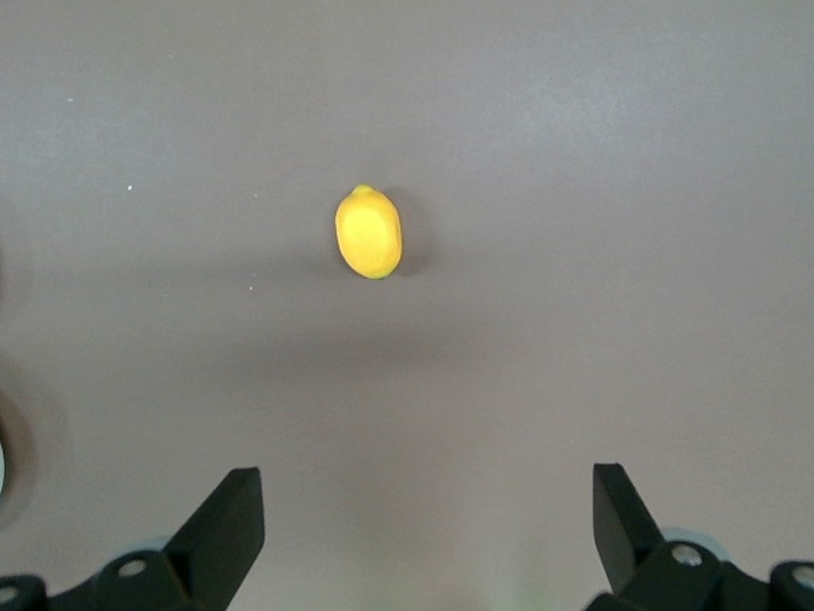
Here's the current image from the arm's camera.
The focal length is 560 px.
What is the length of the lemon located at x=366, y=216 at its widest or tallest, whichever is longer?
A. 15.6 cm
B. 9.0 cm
B
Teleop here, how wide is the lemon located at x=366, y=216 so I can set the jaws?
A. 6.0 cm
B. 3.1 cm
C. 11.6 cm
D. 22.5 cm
A
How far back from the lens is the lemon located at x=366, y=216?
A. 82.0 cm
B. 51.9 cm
B
